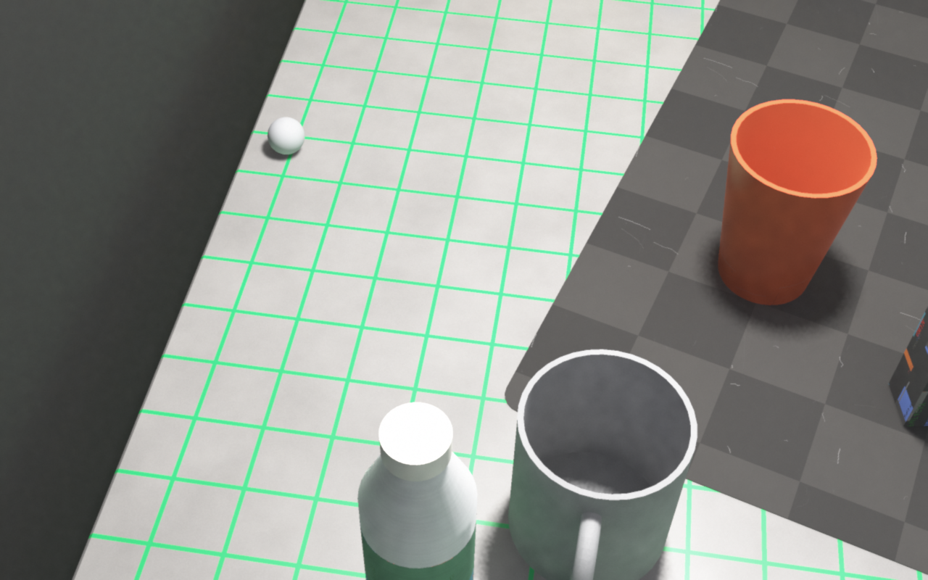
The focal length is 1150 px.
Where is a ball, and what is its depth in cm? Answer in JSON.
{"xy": [286, 135], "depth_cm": 79.7}
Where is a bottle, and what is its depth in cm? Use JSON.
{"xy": [417, 502], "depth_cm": 48.0}
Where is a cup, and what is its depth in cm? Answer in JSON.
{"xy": [780, 220], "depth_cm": 66.4}
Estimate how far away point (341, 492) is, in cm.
64.1
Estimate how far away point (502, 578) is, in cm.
60.9
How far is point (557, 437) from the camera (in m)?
0.638
